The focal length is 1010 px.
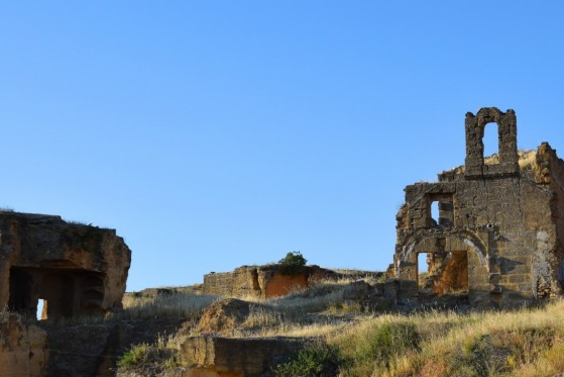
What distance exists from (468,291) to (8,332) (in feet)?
39.3

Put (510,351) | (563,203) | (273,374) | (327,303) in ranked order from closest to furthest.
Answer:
(510,351) → (273,374) → (327,303) → (563,203)

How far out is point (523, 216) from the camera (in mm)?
23889

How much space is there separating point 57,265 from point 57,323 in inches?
124

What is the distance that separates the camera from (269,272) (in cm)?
3074

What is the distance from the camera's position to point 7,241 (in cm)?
1935

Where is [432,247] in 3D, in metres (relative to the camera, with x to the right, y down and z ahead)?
(3.72, 1.45, 24.83)

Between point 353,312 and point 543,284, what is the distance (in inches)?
275

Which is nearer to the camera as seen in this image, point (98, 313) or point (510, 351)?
point (510, 351)

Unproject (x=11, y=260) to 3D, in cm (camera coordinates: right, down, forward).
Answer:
(-509, 136, 1942)

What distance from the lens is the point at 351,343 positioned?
1194 cm

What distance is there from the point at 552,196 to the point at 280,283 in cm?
993

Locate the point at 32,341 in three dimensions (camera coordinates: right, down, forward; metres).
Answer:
(-3.91, 2.40, 16.11)

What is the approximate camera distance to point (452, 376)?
10.1 m

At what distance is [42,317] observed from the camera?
73.3 ft

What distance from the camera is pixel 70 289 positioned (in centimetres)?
2203

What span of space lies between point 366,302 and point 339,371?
898cm

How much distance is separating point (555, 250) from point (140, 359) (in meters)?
13.2

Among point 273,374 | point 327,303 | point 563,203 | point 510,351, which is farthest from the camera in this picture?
point 563,203

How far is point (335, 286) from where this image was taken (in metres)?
24.1

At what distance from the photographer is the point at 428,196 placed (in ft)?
82.6

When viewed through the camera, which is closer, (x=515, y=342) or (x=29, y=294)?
(x=515, y=342)

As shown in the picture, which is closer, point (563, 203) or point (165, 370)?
point (165, 370)
